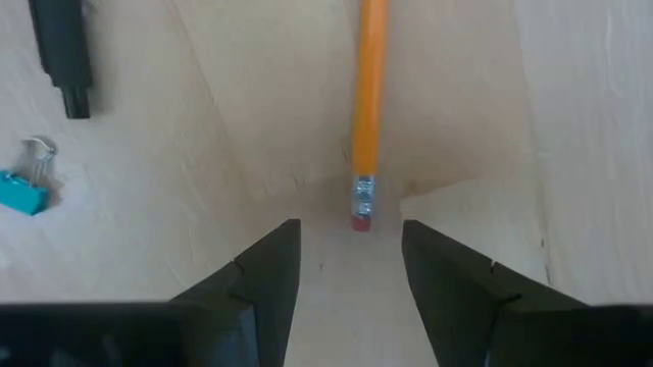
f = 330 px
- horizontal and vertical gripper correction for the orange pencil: right 0.001 metres and up 0.046 metres
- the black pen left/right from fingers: left 0.084 metres
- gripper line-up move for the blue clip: left 0.109 metres and up 0.016 metres
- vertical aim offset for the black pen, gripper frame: up 0.059 metres
